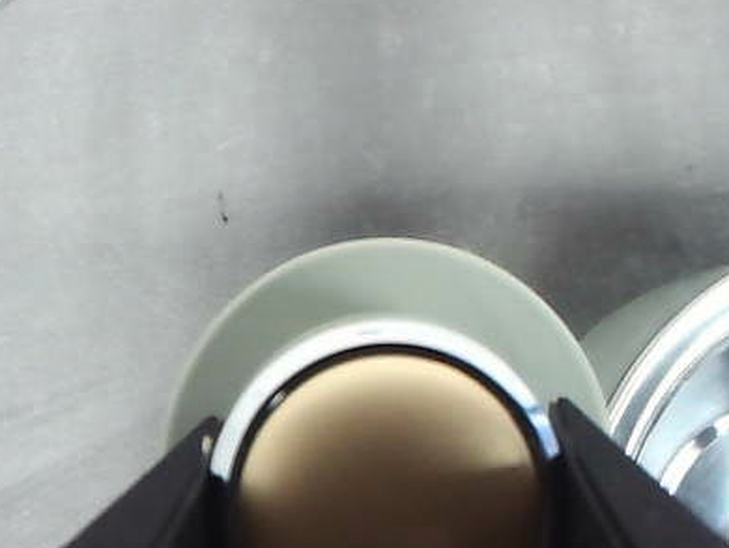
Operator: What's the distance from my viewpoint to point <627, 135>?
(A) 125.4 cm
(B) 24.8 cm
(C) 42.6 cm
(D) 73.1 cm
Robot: C
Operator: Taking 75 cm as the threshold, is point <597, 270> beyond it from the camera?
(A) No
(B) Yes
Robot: A
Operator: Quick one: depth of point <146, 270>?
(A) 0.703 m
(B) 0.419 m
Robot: B
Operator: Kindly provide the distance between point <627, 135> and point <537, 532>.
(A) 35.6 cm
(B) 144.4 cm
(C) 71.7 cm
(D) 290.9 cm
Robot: A
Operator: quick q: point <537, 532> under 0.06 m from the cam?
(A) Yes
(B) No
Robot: B
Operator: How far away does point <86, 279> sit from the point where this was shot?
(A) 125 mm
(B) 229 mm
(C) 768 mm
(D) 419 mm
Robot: D
